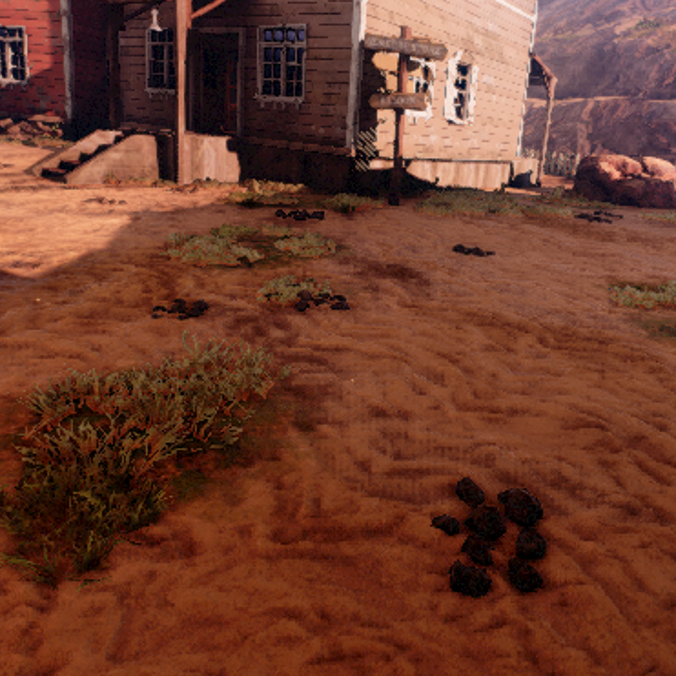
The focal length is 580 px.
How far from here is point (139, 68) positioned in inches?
595

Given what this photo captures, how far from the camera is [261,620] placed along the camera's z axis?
79.2 inches

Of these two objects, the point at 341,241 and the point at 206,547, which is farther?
the point at 341,241

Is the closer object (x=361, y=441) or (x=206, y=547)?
(x=206, y=547)

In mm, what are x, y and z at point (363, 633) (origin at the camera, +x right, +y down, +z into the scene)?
(99, 910, 1949)

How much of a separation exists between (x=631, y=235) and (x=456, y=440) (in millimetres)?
8355

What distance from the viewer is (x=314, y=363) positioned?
3.98 metres

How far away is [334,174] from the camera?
1187cm

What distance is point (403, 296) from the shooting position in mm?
5570

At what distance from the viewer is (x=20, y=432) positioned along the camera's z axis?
308cm

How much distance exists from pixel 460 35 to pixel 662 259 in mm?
8038

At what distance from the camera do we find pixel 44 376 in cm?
364

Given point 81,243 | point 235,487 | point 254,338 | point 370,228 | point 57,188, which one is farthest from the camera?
point 57,188

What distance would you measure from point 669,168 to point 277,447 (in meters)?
16.1

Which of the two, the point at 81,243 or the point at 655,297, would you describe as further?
the point at 81,243

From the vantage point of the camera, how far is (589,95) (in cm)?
3042

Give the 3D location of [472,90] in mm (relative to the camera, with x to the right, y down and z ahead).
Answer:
(3453, -6339, 13958)

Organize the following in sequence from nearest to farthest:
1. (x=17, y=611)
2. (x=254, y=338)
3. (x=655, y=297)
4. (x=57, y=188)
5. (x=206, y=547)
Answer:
1. (x=17, y=611)
2. (x=206, y=547)
3. (x=254, y=338)
4. (x=655, y=297)
5. (x=57, y=188)

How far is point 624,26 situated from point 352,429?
40.1m

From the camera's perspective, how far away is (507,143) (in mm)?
16232

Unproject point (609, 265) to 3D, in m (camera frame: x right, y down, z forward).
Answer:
(3.78, -1.00, 7.56)

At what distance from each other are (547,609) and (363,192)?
10.8 metres

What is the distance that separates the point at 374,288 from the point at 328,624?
410cm
